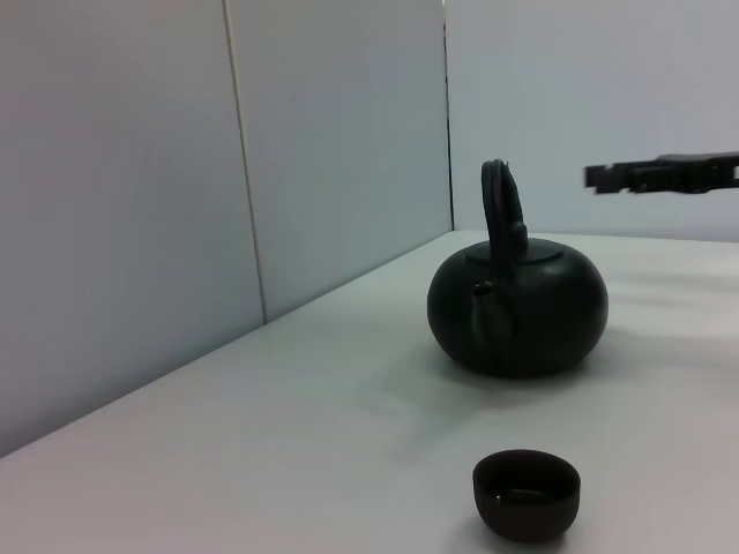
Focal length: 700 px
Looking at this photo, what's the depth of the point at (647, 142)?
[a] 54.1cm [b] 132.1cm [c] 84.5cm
c
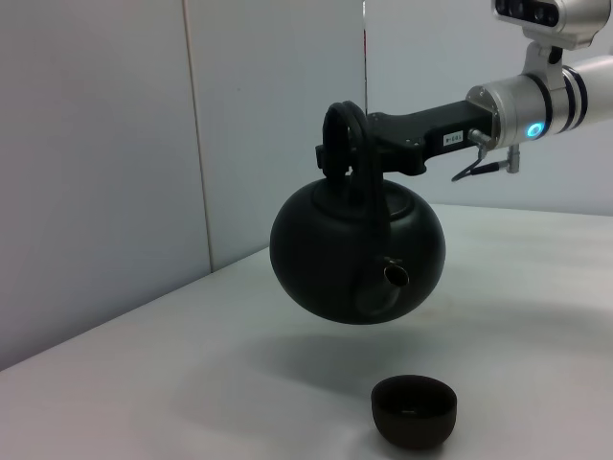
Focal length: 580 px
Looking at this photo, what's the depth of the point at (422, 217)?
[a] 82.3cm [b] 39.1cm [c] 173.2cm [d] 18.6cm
b
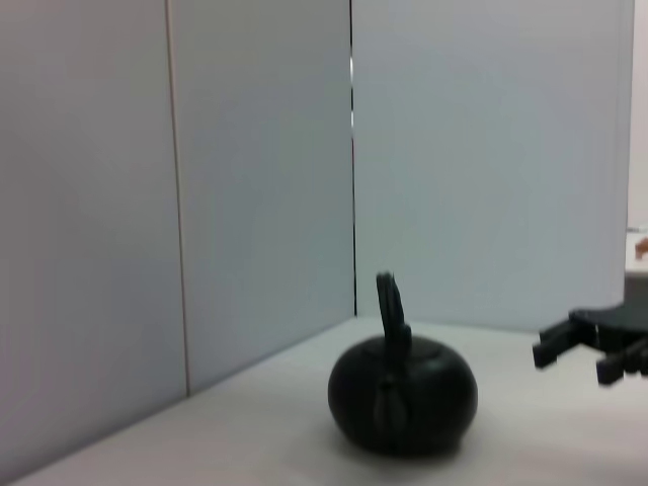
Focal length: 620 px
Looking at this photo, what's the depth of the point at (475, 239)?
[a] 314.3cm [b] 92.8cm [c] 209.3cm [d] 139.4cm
b
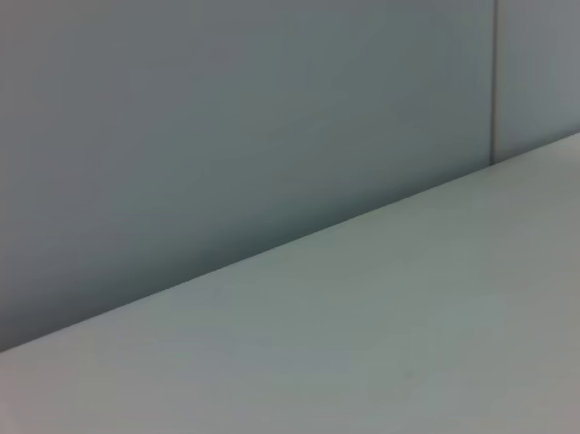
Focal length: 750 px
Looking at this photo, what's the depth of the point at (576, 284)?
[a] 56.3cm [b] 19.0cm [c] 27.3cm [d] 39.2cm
d
